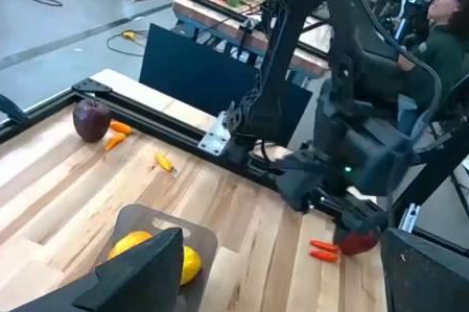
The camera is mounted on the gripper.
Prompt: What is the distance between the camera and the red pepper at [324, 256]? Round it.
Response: about 63 centimeters

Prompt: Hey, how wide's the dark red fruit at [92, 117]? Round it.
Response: about 6 centimeters

